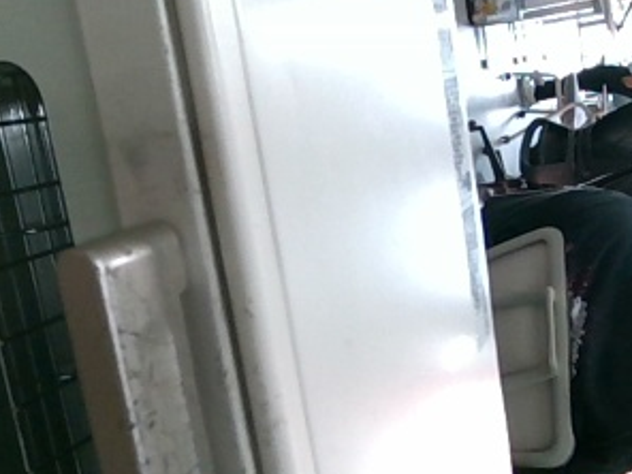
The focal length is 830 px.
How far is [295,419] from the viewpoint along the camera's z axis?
18.5 cm

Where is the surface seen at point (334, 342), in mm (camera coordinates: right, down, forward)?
(5, 27, 206)

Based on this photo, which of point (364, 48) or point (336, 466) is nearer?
point (336, 466)

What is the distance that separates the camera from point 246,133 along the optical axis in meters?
0.17

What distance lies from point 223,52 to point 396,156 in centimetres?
10.0

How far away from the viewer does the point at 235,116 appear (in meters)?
0.17

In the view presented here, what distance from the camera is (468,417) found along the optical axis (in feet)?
1.03

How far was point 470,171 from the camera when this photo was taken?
0.35 metres

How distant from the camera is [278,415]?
181mm

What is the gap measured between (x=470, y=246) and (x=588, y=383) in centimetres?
116.6

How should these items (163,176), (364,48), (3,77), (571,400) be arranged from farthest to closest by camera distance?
1. (571,400)
2. (364,48)
3. (3,77)
4. (163,176)

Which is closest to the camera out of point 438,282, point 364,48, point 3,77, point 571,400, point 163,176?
point 163,176

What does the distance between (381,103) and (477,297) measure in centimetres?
11.7

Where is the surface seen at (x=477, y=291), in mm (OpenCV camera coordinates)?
(66, 22, 337)

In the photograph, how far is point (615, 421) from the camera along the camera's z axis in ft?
4.56

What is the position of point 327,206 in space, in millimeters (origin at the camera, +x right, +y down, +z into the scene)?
(3, -8, 210)

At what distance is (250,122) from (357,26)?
7.6 cm

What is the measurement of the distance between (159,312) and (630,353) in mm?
1351

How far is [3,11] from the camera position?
18.7 centimetres

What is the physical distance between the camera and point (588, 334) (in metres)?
1.41

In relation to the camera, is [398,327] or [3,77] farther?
[398,327]

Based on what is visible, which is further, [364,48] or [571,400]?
[571,400]
